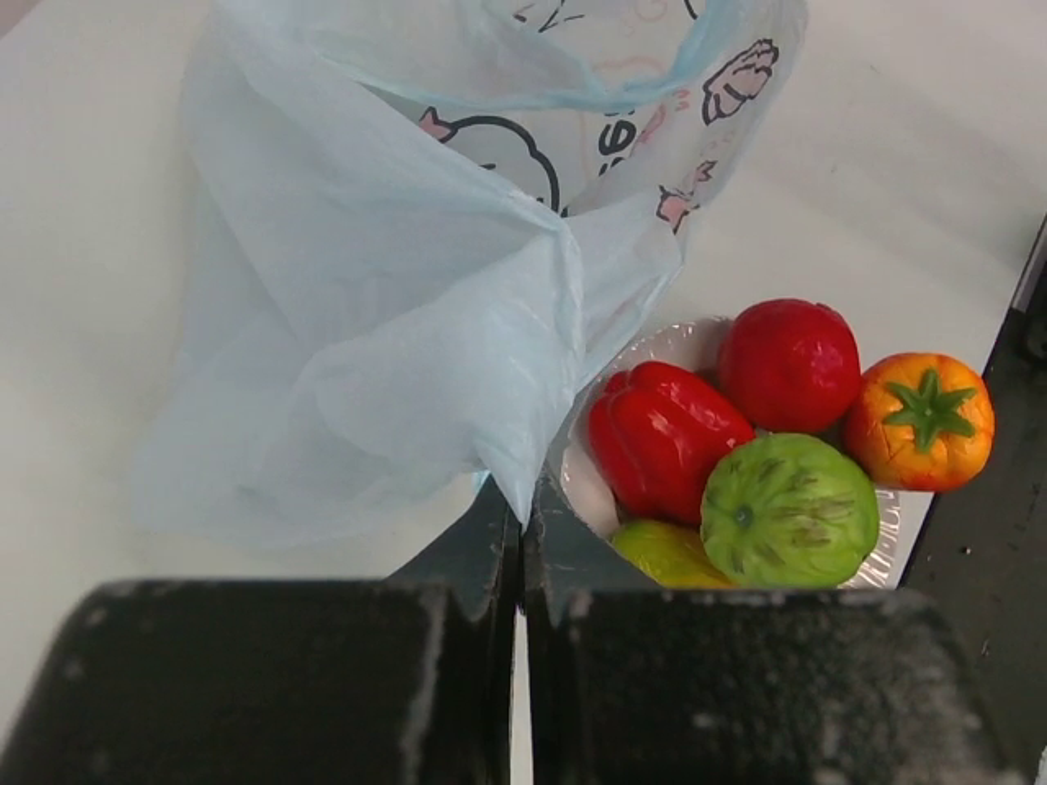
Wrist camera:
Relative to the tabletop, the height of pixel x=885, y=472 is 8.4 centimetres.
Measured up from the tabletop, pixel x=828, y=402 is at 9.3 centimetres.
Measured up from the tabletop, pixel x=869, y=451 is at 8.4 centimetres.
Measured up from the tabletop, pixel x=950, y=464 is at 10.0 centimetres.
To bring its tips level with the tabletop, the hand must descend 25.0 centimetres.
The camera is 39.8 centimetres above the tabletop.
